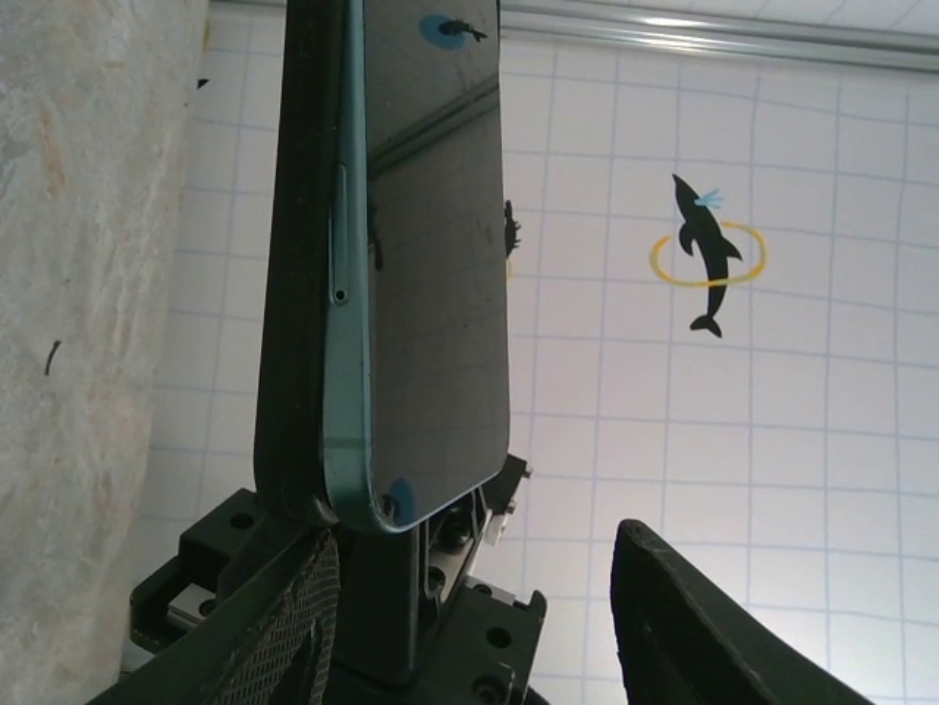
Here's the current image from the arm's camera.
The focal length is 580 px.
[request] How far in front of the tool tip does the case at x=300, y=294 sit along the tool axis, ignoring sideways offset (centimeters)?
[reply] Approximately 1.8 centimeters.
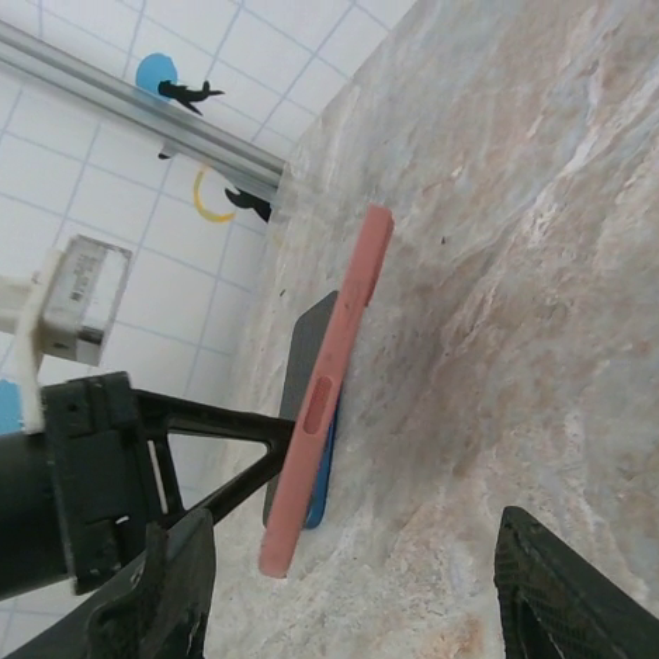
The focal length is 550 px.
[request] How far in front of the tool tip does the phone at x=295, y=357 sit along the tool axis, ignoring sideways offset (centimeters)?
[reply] Approximately 26.6 centimeters.
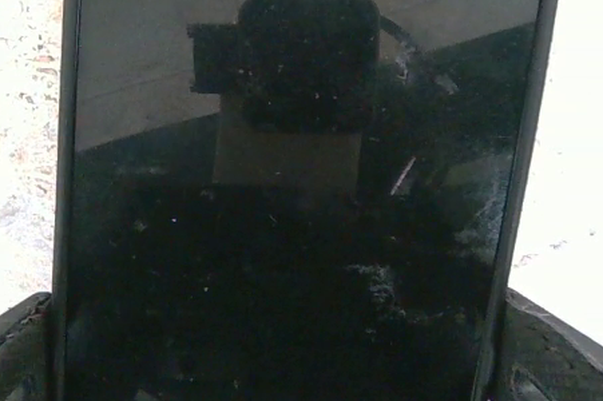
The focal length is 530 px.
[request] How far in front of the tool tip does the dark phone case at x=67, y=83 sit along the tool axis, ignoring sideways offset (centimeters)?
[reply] Approximately 1.0 centimeters.
